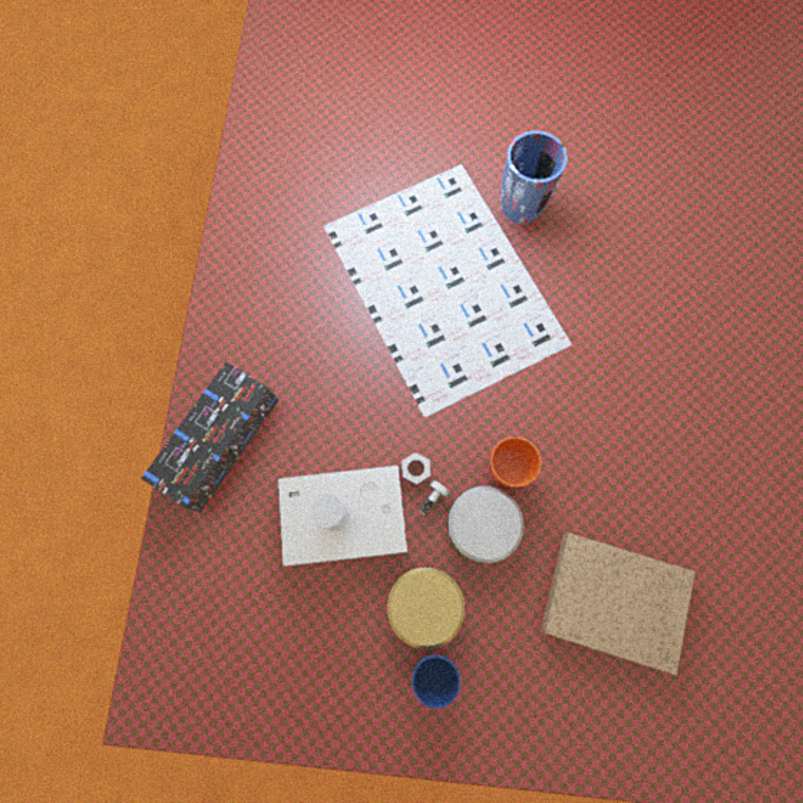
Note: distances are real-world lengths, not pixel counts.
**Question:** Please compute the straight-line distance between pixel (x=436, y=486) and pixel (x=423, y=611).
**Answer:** 14 cm

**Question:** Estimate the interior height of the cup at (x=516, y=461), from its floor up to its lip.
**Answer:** 4 cm

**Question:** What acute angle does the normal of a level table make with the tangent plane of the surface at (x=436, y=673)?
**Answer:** 90 deg

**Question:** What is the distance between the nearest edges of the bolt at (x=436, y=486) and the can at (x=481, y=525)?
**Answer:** 1 cm

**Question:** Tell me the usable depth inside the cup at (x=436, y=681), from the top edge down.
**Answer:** 4 cm

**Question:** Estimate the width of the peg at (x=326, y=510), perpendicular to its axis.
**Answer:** 3 cm

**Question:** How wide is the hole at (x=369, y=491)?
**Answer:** 2 cm

